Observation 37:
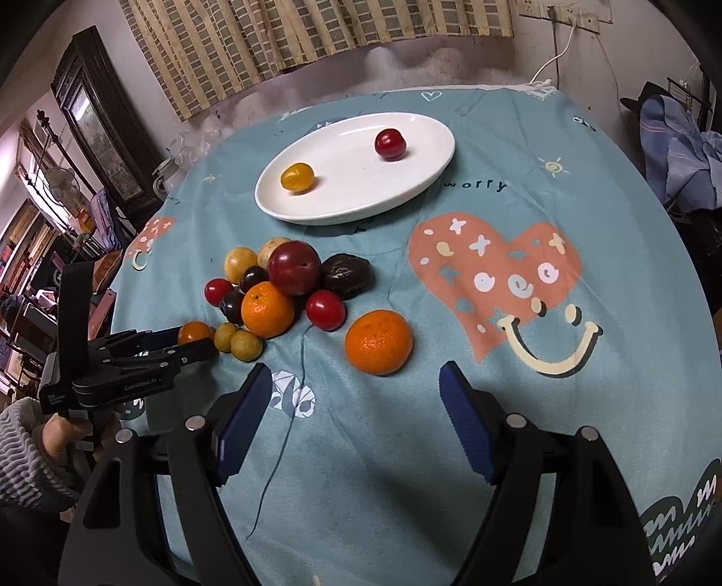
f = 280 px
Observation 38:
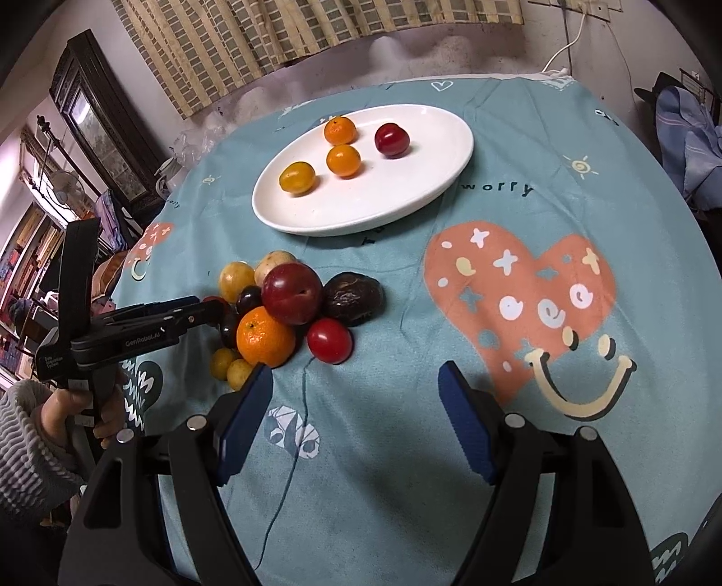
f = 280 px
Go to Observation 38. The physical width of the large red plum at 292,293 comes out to 4.1cm.
